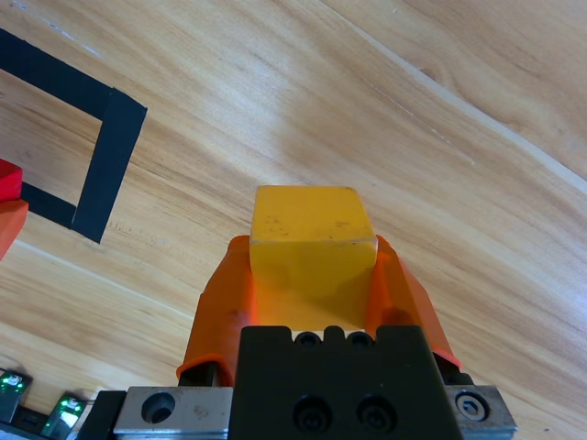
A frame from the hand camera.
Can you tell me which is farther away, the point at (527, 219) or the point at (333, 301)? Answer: point at (527, 219)
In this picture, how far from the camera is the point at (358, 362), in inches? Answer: 3
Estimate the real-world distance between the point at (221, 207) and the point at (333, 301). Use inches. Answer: 5
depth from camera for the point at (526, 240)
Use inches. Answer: 9
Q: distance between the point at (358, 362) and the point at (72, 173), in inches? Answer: 8
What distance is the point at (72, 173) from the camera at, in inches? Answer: 8
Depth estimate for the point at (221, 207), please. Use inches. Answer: 9
